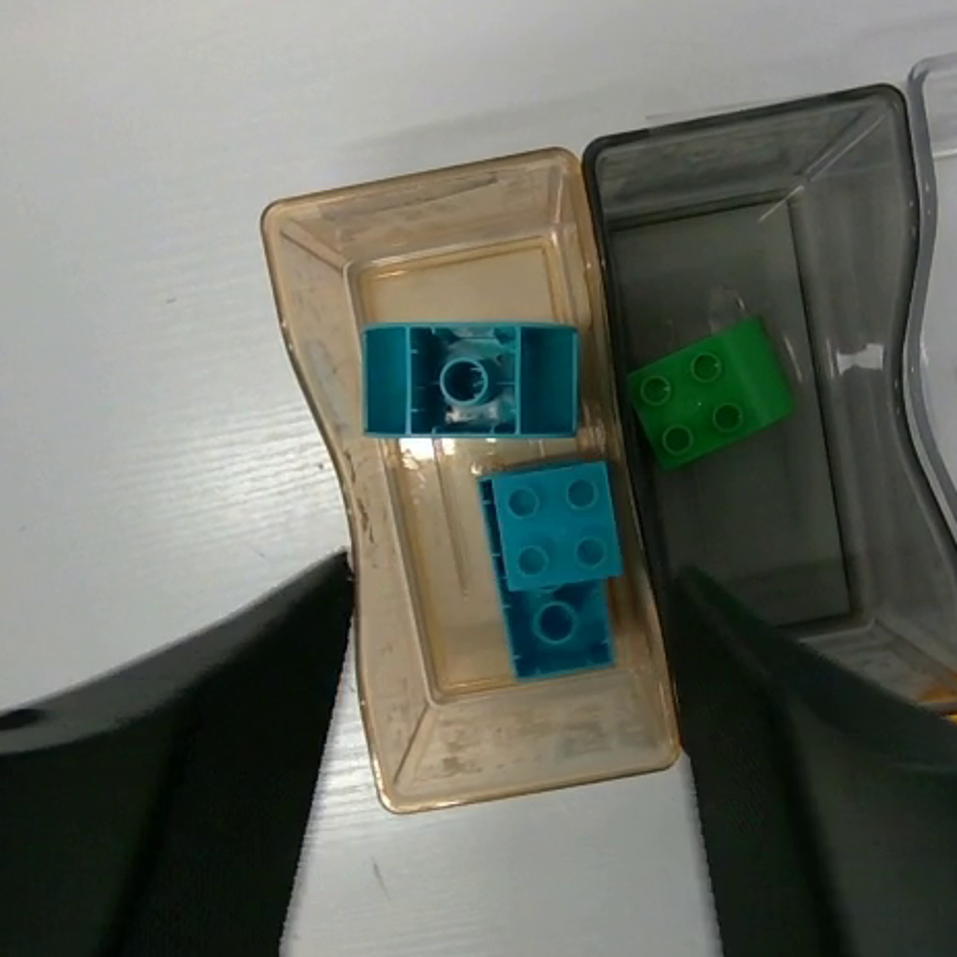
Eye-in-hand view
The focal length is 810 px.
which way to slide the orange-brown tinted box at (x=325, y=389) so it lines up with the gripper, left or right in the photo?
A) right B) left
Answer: A) right
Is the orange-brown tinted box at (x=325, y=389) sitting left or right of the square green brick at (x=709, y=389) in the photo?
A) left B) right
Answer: A) left
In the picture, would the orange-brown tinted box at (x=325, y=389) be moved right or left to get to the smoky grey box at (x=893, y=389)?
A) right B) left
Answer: A) right
